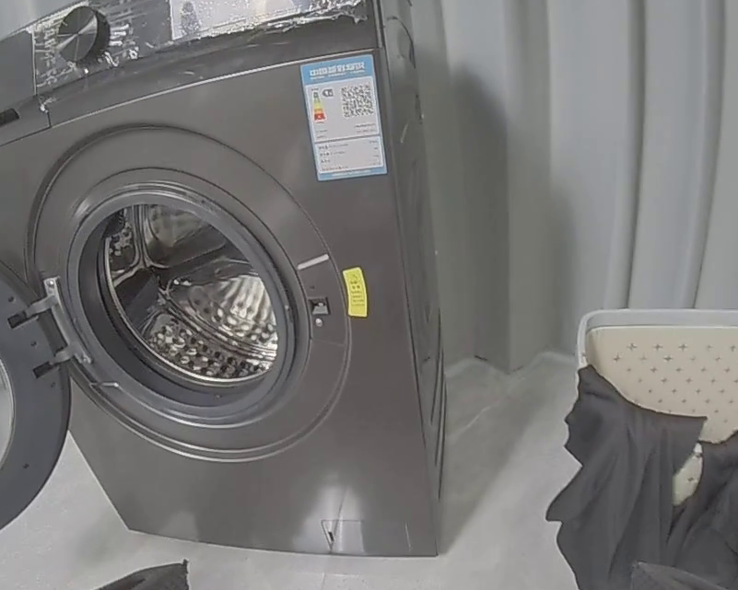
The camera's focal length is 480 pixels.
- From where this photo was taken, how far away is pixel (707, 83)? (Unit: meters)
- About 0.777 meters from the camera.
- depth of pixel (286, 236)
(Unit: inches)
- Around 19.6 inches.
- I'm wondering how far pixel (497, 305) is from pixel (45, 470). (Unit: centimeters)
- They're about 92.5 centimeters apart.
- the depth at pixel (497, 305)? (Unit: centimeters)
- Looks like 107.1 centimeters.
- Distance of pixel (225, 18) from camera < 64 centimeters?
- Yes.
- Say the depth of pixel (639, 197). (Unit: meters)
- The camera is 0.976 meters from pixel (639, 197).
